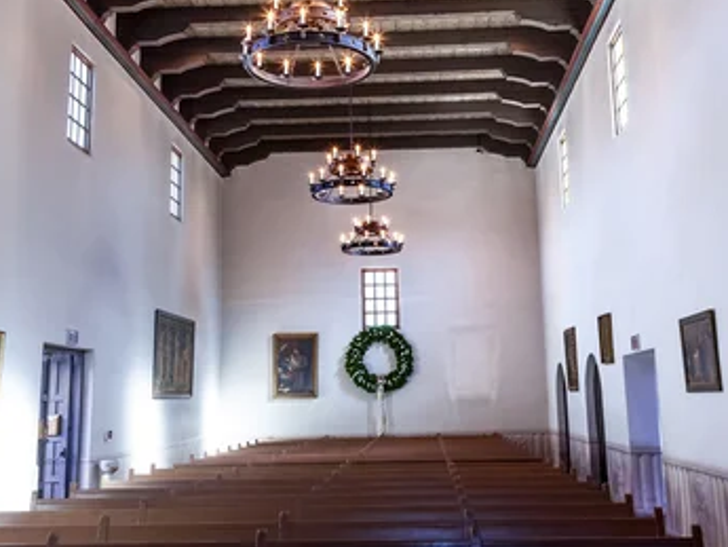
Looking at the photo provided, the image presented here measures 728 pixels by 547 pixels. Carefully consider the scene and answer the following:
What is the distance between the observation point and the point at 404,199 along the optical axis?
67.9ft

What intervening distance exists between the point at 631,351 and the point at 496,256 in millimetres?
9015

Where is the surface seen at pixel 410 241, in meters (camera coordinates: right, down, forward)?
(1.09, -0.75, 20.53)

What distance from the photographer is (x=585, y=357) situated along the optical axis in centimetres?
1511

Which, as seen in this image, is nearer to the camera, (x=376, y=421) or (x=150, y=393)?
(x=150, y=393)

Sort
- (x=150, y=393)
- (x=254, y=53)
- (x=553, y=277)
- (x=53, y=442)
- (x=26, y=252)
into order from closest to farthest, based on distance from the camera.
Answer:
1. (x=254, y=53)
2. (x=26, y=252)
3. (x=53, y=442)
4. (x=150, y=393)
5. (x=553, y=277)

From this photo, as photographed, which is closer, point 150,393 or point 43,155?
point 43,155

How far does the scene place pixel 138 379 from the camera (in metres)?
14.3

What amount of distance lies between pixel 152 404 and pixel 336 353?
596cm

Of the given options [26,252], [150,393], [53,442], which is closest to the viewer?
[26,252]

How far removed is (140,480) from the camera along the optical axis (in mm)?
10201

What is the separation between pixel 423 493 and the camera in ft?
26.9

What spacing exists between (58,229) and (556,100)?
922 centimetres

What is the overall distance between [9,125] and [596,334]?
9040 mm

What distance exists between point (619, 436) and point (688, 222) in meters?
5.09

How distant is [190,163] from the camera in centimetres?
1794

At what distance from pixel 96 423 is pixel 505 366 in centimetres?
1023

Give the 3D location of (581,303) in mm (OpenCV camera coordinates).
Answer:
(3716, 498, 15061)

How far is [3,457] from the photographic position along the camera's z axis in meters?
9.55

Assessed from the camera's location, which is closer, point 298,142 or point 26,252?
point 26,252

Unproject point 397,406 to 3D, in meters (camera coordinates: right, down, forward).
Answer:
(0.76, 2.96, 19.84)

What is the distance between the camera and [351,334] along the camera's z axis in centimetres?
2020

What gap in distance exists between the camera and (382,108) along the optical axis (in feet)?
59.9
